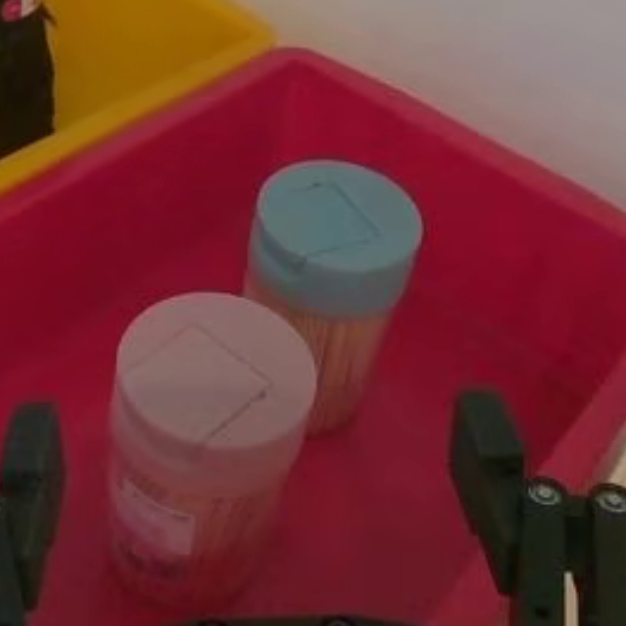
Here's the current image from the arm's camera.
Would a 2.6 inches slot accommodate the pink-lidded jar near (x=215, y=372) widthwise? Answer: Yep
